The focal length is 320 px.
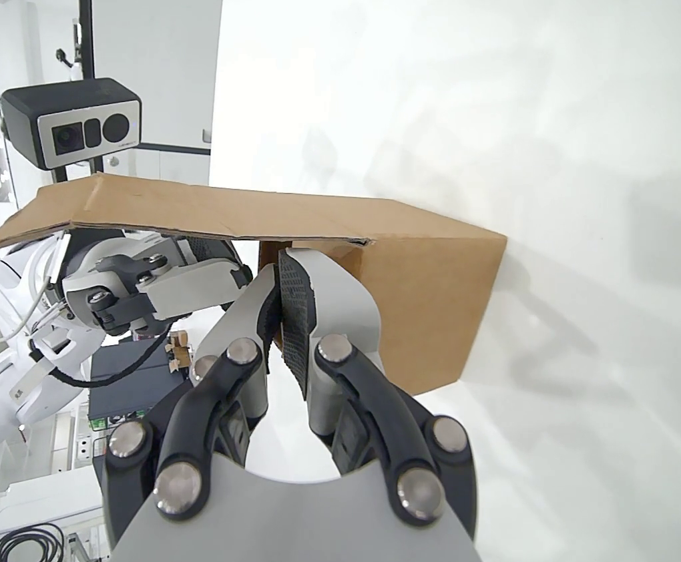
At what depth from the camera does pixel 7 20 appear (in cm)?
347.9

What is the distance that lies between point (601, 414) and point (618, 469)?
20mm

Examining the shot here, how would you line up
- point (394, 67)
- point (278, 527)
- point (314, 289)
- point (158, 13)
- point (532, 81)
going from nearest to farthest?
point (278, 527)
point (314, 289)
point (532, 81)
point (394, 67)
point (158, 13)

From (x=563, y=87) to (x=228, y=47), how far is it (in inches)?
18.84

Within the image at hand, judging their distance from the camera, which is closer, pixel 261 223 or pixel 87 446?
pixel 261 223

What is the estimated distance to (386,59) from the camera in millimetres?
198

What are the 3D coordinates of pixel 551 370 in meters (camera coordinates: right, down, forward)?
(0.087, 0.037, 0.138)

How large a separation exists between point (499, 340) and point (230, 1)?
547 millimetres

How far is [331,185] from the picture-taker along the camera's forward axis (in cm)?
26.2

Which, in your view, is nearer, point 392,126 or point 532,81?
point 532,81

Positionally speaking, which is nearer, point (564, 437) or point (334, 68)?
point (564, 437)

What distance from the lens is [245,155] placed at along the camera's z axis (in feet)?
1.36

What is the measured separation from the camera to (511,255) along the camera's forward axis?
0.15m

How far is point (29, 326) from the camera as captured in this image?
0.702 feet

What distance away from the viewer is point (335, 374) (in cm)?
8.1

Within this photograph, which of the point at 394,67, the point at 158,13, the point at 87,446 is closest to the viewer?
the point at 394,67

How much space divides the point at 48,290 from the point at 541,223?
29.7 cm

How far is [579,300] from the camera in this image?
0.13 m

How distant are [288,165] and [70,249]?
0.667 feet

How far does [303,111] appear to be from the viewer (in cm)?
28.7

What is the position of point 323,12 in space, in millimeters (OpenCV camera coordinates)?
(-14, -220, 248)

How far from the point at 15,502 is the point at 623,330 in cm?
619.0

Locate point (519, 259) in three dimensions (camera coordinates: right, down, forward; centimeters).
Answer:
(7.8, -0.9, 14.5)
